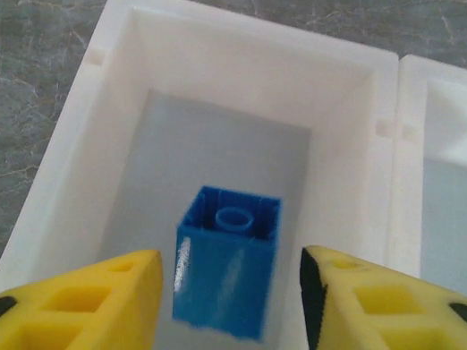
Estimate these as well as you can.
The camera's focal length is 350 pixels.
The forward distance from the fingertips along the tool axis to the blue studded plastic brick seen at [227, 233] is 0.015 m.
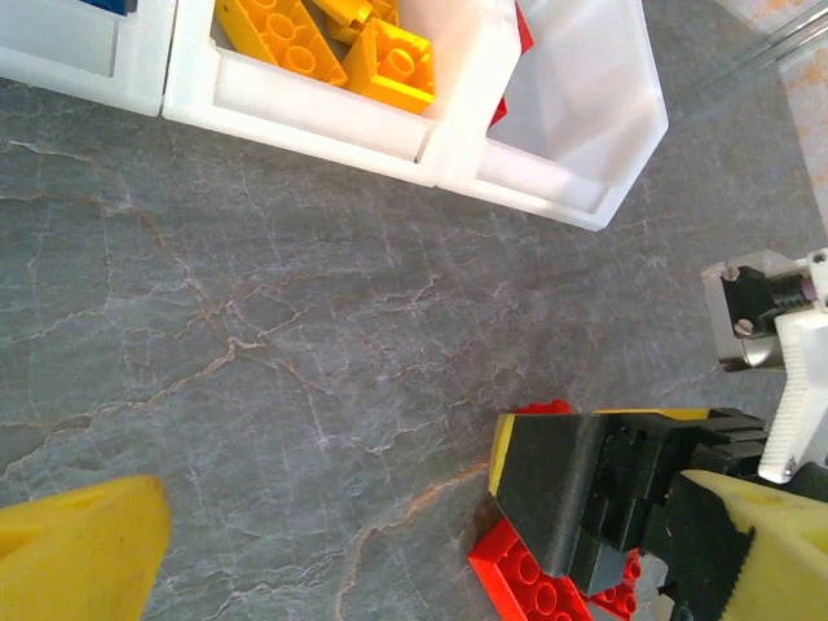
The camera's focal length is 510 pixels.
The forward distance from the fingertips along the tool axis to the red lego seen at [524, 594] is 0.077 m.
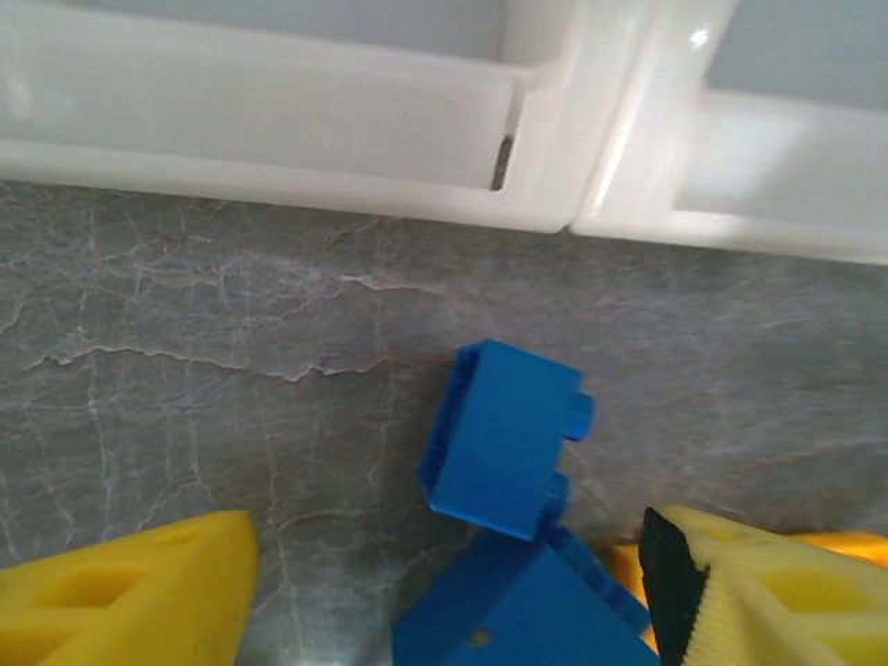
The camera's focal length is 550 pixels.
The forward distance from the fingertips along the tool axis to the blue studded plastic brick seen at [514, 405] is 0.013 m.
